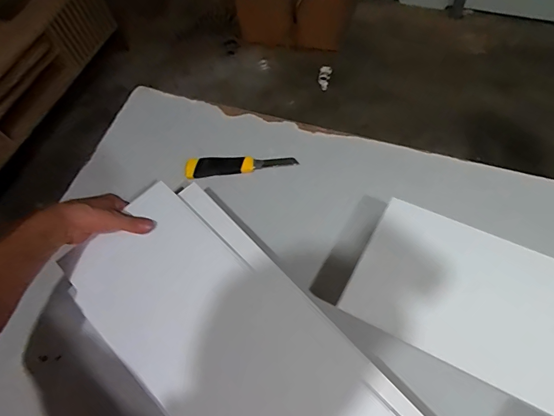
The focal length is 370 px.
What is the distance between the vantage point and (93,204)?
0.59 metres

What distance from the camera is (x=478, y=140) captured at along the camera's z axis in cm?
204.3

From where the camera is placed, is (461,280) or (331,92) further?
(331,92)

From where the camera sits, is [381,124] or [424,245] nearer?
[424,245]

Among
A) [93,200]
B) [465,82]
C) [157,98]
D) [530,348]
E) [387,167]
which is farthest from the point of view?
[465,82]

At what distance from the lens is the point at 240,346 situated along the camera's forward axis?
51.1 centimetres

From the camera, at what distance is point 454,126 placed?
2.09m

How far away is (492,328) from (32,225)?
0.63 metres

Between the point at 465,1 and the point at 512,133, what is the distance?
899 mm

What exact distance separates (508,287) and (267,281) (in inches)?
13.36

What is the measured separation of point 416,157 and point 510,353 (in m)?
0.36

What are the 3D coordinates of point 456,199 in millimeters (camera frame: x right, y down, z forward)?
(340, -16, 685)

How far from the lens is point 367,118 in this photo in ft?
7.06

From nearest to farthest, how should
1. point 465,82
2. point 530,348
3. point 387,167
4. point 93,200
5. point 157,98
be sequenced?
point 530,348
point 93,200
point 387,167
point 157,98
point 465,82

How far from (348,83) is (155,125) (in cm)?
154.1

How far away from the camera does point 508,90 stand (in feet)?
6.53

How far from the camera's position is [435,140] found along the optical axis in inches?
83.24

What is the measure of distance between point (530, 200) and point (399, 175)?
23.7 cm

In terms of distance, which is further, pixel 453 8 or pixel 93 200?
pixel 453 8

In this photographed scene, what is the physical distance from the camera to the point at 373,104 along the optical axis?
213.8 centimetres

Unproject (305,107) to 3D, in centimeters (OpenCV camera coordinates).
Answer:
(16.0, -54.6, 206.5)

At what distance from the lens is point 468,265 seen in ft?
1.65

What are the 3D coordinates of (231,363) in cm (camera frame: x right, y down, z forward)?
(-6.1, 21.0, 50.4)
